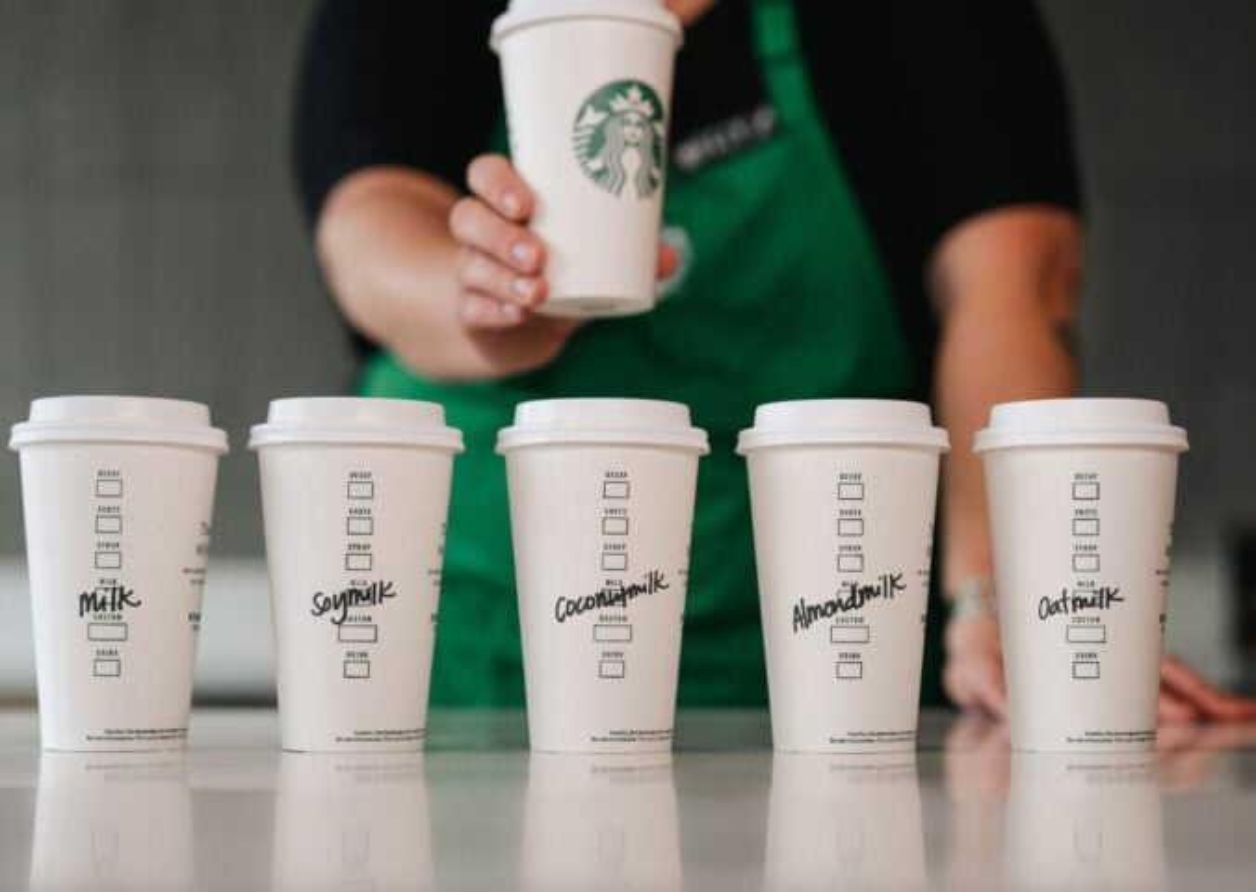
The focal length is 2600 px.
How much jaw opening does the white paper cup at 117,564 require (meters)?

0.074 m

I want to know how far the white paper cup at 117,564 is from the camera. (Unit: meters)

Around 1.093 m.

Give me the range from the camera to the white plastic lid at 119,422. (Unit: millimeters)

Close to 1093 mm.

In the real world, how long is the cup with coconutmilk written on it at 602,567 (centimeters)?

I make the cup with coconutmilk written on it at 602,567 about 14.9 cm.

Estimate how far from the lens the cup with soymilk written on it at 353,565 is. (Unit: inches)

Depth: 43.3 in.

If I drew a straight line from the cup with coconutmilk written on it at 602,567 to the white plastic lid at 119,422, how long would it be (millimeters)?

About 213 mm, straight-line.

